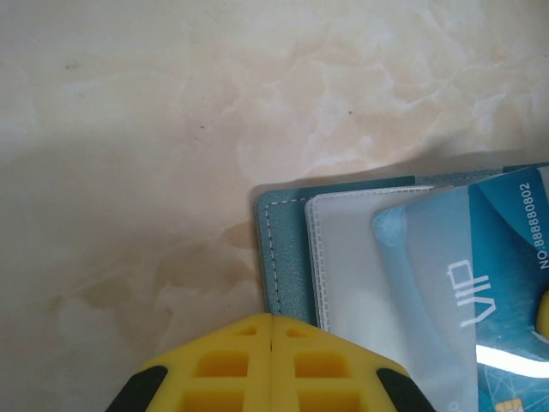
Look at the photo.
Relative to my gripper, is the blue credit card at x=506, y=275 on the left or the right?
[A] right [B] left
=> A
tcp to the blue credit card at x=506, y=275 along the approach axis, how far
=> 0.015 meters
